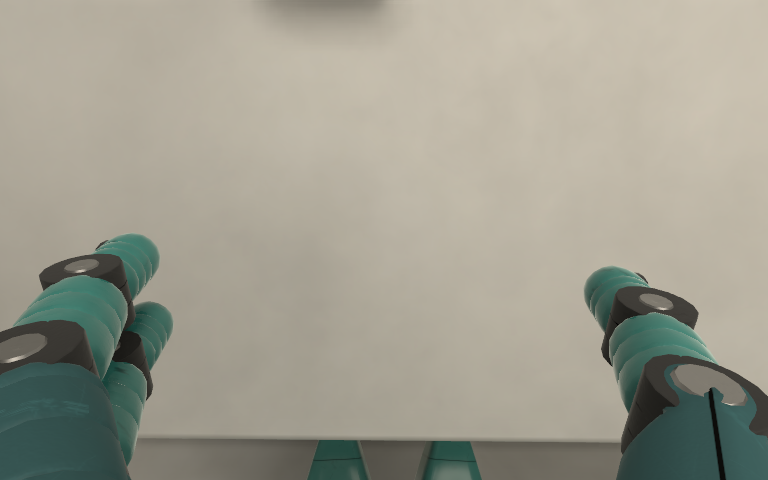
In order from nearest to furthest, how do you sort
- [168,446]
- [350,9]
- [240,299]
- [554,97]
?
[350,9]
[554,97]
[240,299]
[168,446]

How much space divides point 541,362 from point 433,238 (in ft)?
0.56

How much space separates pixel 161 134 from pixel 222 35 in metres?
0.10

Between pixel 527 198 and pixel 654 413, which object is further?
pixel 527 198

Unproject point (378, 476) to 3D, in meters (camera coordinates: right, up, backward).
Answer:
(-0.015, -0.667, -1.137)

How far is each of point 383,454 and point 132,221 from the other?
1.10m

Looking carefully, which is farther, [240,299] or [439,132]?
[240,299]

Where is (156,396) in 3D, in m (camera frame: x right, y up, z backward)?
(-0.229, -0.157, -0.405)

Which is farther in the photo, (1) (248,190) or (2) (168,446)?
(2) (168,446)

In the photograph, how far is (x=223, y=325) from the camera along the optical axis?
1.273 ft

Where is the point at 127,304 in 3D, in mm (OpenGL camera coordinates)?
(-63, -16, -99)

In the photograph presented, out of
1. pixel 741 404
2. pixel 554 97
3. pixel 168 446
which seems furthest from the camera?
pixel 168 446

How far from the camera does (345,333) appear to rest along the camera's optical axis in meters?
0.39

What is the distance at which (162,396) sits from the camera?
1.331 ft

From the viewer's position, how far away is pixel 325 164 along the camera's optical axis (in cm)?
35.2

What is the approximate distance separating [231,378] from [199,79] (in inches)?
11.00

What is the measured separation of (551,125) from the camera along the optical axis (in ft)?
1.14

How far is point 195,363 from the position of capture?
39.7 cm

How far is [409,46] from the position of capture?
330mm

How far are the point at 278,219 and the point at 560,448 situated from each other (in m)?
1.30

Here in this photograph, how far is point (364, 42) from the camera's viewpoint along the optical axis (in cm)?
32.9

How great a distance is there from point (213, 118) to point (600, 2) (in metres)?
0.33

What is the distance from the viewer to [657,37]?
33.3 centimetres
